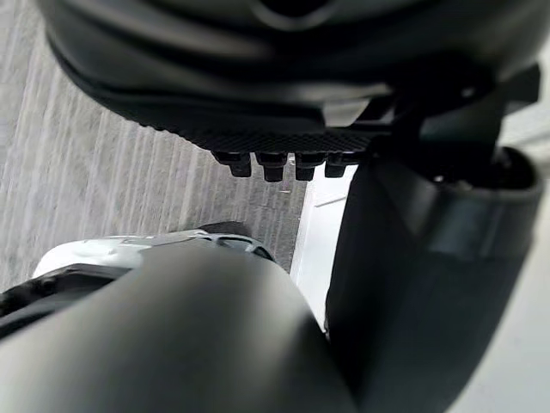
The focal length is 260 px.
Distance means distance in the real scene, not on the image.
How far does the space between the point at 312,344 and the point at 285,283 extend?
0.043 metres

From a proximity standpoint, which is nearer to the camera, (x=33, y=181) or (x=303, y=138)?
(x=303, y=138)

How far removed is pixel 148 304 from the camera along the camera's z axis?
74 mm

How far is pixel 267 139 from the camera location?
0.072m

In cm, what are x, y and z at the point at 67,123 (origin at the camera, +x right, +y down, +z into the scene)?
(-46.3, -20.3, 53.7)

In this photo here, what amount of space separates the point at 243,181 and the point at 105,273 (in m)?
0.503

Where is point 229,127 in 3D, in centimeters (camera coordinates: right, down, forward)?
(-1.4, -2.3, 6.4)

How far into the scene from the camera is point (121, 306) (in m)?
0.072

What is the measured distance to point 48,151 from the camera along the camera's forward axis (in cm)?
53.1

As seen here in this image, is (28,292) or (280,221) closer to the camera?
(28,292)

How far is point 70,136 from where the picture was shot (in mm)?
538

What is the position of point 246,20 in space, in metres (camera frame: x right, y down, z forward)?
(-0.006, -0.032, 0.041)

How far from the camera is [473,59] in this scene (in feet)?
0.127

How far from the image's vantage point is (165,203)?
1.883 feet

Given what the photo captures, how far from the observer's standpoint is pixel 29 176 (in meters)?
0.526

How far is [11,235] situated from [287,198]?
0.595m

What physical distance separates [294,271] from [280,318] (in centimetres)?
52.0

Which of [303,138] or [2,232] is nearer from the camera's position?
[303,138]

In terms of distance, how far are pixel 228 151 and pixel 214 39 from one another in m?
0.046

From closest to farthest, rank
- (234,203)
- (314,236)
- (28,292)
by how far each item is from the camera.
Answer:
(28,292), (314,236), (234,203)

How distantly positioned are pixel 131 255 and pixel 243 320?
8.6 centimetres

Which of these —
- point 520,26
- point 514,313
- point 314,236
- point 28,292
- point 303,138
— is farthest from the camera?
point 314,236

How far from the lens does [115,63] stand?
4.6cm
